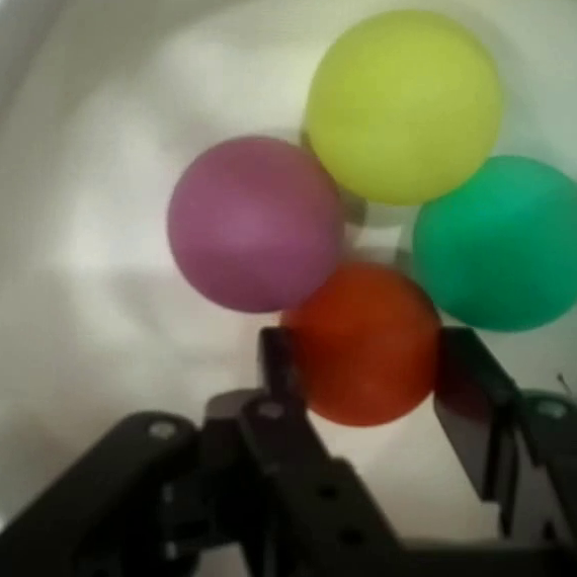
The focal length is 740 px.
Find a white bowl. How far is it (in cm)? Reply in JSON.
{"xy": [19, 238], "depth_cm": 16.3}
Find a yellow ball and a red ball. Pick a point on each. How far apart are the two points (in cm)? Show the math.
Yellow ball: pixel (405, 106), depth ≈ 14.7 cm
Red ball: pixel (369, 348), depth ≈ 16.3 cm
Offset in the image plane ≈ 5.0 cm
Depth offset = 16.3 - 14.7 = 1.6 cm
Total distance = √(offset in the image plane² + depth offset²) = √(5.0² + 1.6²) = 5.2 cm
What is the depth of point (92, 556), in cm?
9.4
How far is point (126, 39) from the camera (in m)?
0.15
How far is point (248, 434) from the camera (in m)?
0.12
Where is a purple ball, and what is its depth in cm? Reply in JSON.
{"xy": [256, 224], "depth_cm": 15.8}
